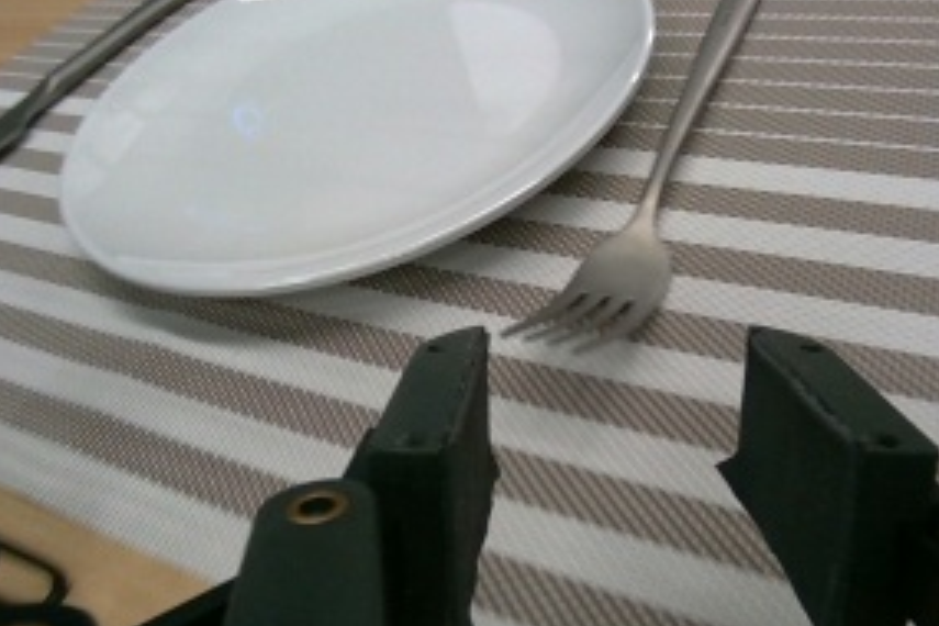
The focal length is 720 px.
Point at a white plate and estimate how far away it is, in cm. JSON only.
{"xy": [357, 100], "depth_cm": 25.0}
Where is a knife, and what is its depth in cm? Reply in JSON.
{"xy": [28, 100], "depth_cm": 30.3}
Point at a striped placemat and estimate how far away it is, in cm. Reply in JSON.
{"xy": [927, 199], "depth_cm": 17.7}
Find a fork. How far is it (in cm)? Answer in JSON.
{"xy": [617, 278], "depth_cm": 17.9}
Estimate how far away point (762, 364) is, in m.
0.09
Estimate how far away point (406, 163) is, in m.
0.22
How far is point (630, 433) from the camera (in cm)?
15.3
